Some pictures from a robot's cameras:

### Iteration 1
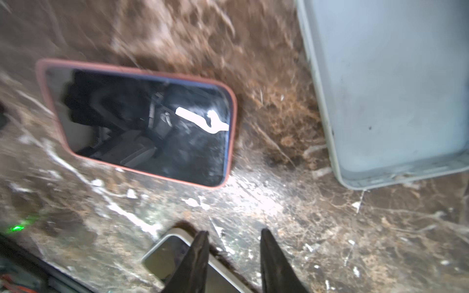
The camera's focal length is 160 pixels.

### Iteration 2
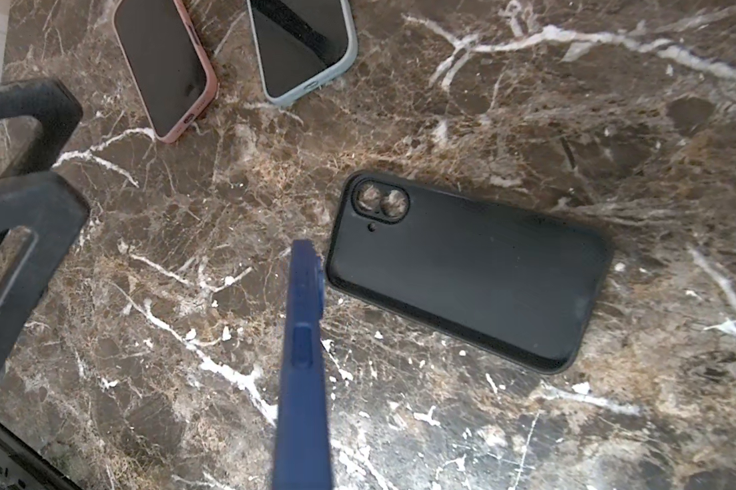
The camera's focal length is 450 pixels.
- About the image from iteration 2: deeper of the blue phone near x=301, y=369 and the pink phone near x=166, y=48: the pink phone
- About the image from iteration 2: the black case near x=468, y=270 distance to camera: 25.2 cm
